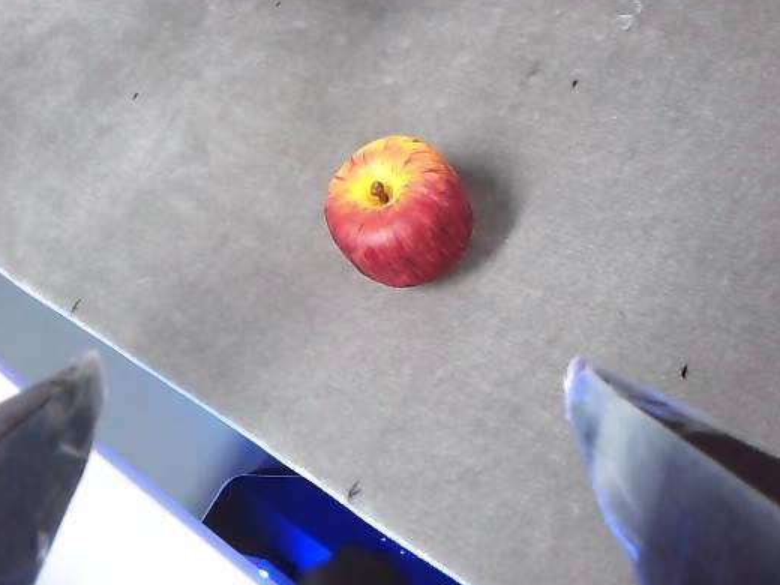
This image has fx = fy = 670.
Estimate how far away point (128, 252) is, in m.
0.439
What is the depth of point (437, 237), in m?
0.314
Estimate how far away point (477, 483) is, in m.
0.316
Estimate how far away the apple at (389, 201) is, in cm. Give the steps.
Real size ≈ 7.3 cm
Edge pixels: (350, 158), (450, 268)
Apparent size = √((450 − 350)² + (268 − 158)²) = 149 px
Depth = focal length × real size ÷ apparent size = 670 × 7.3 ÷ 149 = 32.8 cm
